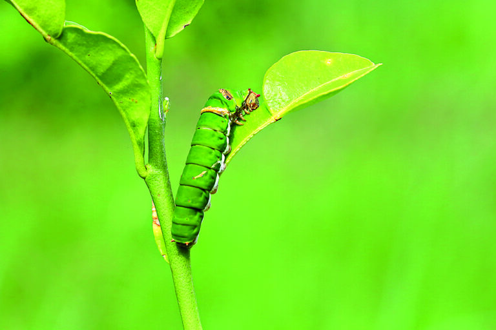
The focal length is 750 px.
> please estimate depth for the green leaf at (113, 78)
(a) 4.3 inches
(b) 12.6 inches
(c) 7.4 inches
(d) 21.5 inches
(c)
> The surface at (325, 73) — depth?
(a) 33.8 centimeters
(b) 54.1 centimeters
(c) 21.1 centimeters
(c)
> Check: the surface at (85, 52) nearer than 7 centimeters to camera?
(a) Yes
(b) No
(b)
